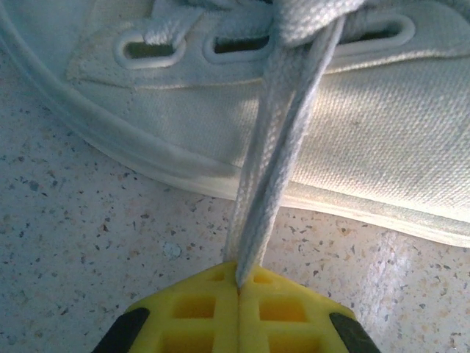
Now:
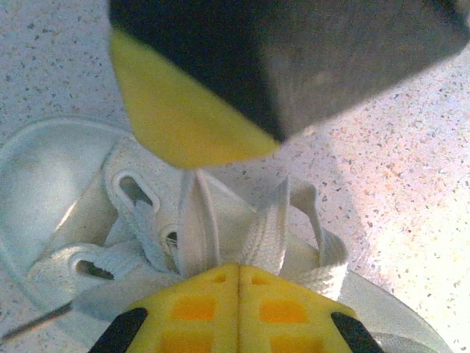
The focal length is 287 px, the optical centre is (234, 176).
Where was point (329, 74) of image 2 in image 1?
out of view
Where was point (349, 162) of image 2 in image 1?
out of view
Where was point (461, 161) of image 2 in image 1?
out of view
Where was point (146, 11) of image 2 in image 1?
moved
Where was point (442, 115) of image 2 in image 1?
out of view
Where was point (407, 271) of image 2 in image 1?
out of view
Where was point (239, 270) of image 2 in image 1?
moved
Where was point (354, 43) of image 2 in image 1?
out of view
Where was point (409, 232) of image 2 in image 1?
out of view
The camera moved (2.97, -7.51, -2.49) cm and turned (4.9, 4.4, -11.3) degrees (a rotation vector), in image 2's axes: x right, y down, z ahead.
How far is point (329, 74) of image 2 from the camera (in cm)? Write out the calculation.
In image 1: out of view, so can't triangulate
Depth ~ 4.4 cm
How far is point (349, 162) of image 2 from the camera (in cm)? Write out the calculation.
In image 1: out of view, so can't triangulate
Depth ~ 19.2 cm
